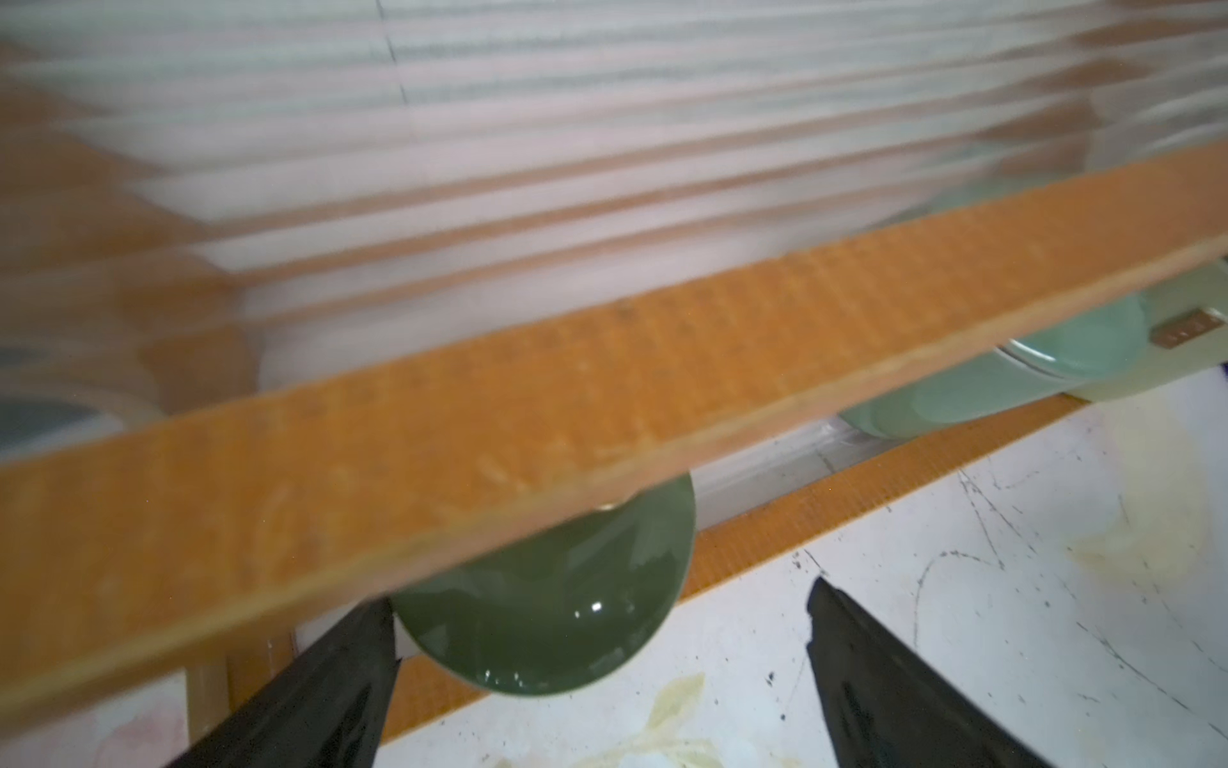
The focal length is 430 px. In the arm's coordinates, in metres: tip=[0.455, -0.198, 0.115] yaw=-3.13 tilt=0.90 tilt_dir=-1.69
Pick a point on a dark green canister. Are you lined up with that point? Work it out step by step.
Dark green canister: pixel (552, 599)
Spot straight below the gripper: (606, 616)
Offset right in the image ≈ -0.013 m
Offset up in the image ≈ 0.004 m
Image right, in the arm's axes = (cos(yaw), sin(yaw)) = (cos(-3.13), sin(-3.13)) = (-1.000, -0.012)
Image up, in the arm's axes = (-sin(yaw), cos(yaw)) = (0.012, -1.000)
Move = offset right × image right + offset up × image up = -0.013 × (-1.000, -0.012) + 0.004 × (0.012, -1.000) = (0.013, -0.004) m
New position = tip + move = (0.455, -0.198) + (0.013, -0.004) = (0.468, -0.202) m
Length of the move = √(0.013² + (-0.004)²) = 0.014 m
Lined up (within 0.02 m)? 0.014 < 0.02, so yes
